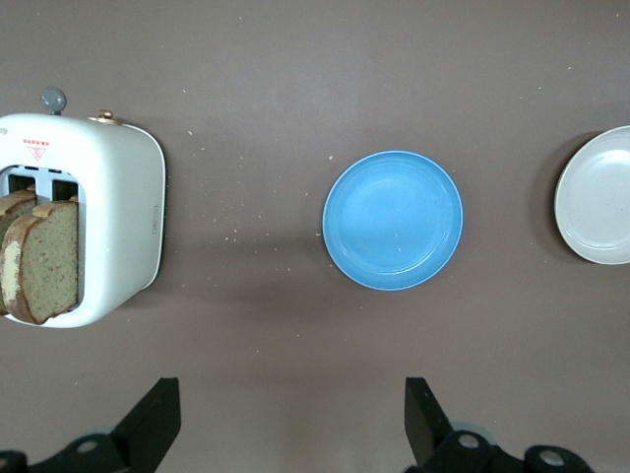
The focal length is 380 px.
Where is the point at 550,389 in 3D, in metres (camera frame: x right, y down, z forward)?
(0.388, 0.248, 0.631)

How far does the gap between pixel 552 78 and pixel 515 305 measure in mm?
337

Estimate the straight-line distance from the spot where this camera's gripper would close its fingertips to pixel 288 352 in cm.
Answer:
45.2

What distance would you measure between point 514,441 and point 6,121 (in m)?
0.836

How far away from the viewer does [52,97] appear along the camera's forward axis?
0.376 metres

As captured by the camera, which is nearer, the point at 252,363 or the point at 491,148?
the point at 491,148

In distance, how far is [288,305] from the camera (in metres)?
0.584

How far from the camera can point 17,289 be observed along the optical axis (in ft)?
1.052

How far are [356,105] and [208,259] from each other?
0.306 m

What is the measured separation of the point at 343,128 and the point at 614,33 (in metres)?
0.391

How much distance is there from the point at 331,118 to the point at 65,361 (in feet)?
1.800

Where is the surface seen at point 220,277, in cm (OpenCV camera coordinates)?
(-14.6, 5.5, 57.0)

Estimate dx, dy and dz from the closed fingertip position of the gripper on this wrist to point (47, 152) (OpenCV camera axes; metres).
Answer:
(-0.253, -0.148, 0.203)

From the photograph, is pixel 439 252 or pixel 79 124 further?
pixel 439 252

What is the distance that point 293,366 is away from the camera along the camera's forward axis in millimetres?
606

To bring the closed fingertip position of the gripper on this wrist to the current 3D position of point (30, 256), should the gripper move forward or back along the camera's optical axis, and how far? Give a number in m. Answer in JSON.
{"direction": "forward", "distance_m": 0.162}

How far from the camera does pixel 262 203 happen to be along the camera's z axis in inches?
21.62

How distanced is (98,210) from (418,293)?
442 mm

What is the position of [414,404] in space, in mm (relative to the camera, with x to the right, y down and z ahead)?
(34, 58, 135)

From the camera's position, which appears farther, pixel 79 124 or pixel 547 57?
pixel 547 57

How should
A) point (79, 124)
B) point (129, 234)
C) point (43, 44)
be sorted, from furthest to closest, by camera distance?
1. point (43, 44)
2. point (129, 234)
3. point (79, 124)

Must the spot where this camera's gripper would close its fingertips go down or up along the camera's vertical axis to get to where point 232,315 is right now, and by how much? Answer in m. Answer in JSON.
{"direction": "down", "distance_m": 0.053}

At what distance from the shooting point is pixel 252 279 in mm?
572

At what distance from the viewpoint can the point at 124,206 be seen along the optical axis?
41.5 centimetres

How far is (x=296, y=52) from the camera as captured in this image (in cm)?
50.8

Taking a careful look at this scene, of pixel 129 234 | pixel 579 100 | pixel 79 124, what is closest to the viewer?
pixel 79 124

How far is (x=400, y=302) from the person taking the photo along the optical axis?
58.9cm
